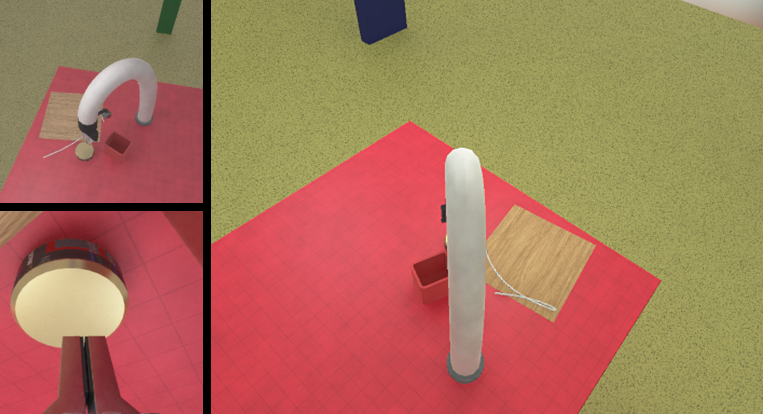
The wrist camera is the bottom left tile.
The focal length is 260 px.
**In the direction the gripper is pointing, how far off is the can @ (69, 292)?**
The fingertips would draw even with the can @ (69, 292) after a forward move of 4.9 centimeters.

